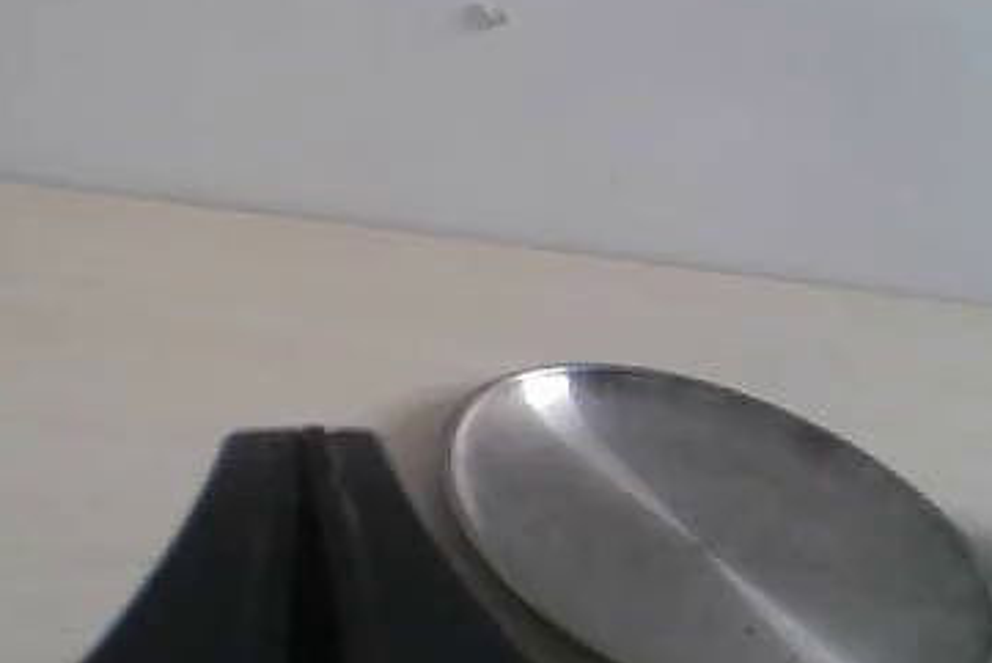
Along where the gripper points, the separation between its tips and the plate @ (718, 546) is 32.0cm.
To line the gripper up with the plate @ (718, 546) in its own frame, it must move 23.5cm down.
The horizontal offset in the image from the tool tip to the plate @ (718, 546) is 15.3cm to the right.
